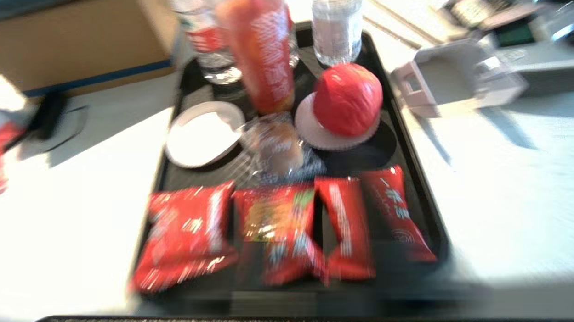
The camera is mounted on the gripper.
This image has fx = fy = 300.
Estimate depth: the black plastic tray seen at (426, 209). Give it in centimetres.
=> 29cm
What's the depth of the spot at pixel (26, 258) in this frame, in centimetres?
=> 37cm
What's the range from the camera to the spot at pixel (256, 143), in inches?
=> 13in
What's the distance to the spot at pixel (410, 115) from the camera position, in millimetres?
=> 361mm
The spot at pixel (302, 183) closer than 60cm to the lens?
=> yes
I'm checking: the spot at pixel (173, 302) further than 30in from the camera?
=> no
